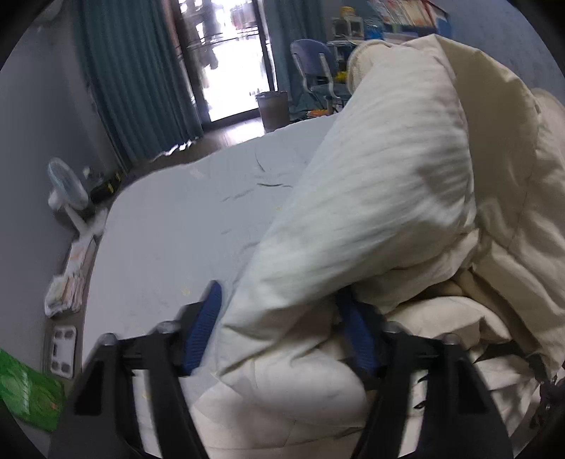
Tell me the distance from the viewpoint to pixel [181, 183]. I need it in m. Maybe 0.559 m.
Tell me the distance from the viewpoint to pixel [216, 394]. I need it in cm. I'd say 18.6 cm.
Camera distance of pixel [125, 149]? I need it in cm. Somewhere near 153.3 cm.
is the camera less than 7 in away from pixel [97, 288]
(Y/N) N
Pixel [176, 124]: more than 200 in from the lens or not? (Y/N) N
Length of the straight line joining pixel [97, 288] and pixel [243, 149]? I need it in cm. About 57.4 cm.
